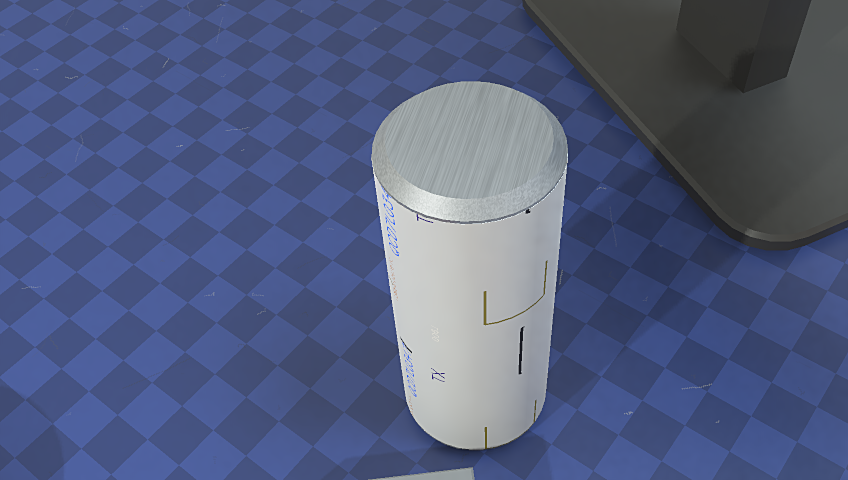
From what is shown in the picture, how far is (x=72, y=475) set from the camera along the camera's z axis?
331mm

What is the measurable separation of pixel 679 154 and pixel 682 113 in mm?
27

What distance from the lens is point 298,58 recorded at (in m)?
0.478

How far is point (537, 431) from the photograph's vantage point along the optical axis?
0.332 meters

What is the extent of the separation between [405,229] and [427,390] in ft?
0.269

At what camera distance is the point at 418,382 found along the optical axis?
0.996 ft

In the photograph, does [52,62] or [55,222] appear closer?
[55,222]

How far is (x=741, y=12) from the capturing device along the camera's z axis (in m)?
0.407

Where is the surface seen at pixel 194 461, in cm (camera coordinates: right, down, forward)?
(-8.4, 8.2, 33.2)

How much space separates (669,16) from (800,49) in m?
0.066

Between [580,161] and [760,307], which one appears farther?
[580,161]

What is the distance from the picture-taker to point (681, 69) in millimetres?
440

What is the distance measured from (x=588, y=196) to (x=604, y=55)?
8.7cm

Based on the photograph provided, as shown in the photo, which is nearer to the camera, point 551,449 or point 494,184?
point 494,184

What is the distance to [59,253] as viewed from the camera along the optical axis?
40.1 centimetres

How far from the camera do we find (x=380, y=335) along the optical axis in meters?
0.363

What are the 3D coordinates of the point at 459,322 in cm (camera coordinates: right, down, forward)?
(1.0, 2.4, 26.2)

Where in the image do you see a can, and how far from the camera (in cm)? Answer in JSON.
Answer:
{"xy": [472, 255], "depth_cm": 23.8}
